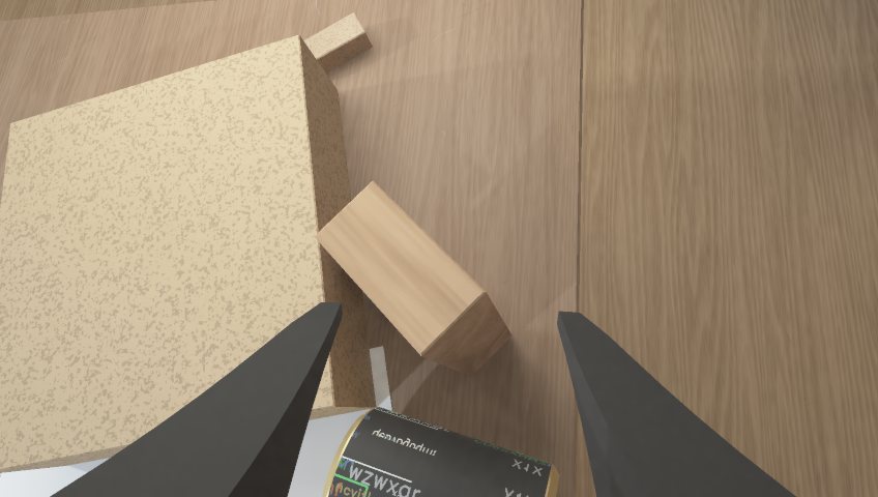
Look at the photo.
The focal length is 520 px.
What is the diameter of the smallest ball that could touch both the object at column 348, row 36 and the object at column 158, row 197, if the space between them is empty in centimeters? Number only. 1.5
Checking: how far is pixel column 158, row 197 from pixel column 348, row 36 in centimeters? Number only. 18.7
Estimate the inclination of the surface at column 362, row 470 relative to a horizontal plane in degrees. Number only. 15
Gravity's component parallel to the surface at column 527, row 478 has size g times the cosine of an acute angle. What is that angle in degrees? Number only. 38
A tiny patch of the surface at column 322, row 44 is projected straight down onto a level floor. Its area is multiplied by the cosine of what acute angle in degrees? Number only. 0
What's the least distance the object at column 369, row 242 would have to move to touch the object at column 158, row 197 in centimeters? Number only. 2.4
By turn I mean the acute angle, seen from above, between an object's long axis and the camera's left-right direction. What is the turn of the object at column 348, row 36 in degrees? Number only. 26
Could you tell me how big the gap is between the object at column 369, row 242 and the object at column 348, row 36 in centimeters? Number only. 18.7
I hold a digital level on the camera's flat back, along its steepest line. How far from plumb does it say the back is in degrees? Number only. 69
